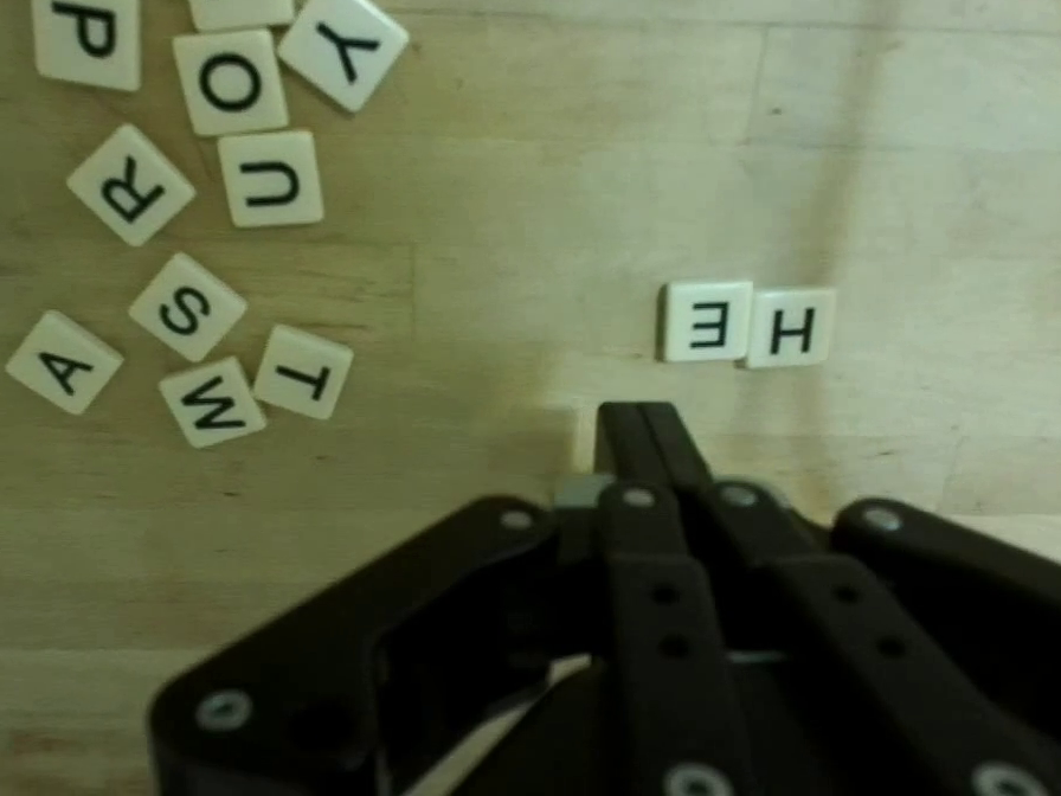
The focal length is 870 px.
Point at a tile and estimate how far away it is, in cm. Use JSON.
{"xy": [345, 42], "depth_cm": 16.4}
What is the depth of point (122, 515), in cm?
21.6
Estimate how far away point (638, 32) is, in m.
0.17
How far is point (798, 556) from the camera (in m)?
0.10
